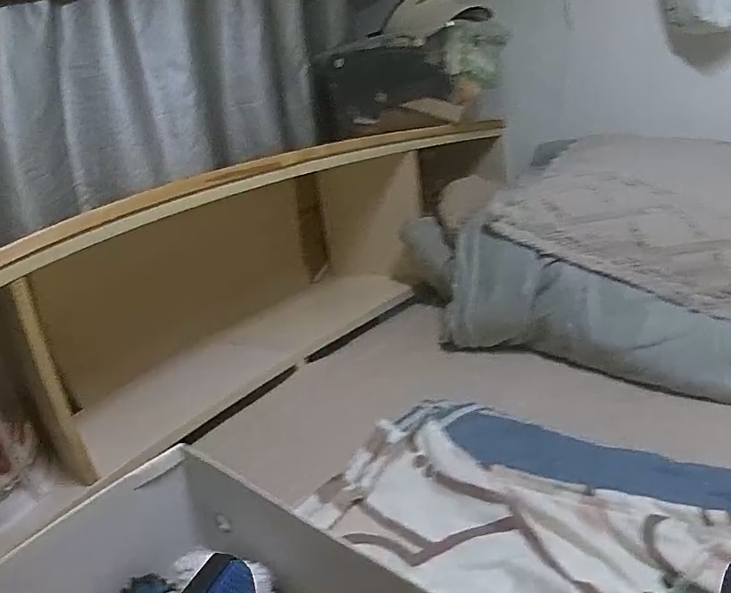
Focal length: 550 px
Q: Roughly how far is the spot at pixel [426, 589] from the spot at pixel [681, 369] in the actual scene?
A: 507 millimetres
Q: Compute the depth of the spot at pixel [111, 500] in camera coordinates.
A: 367 millimetres
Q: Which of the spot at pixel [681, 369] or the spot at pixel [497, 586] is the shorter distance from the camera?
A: the spot at pixel [497, 586]
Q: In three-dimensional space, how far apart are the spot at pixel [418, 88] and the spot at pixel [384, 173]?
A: 202 millimetres
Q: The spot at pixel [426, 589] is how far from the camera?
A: 266 millimetres
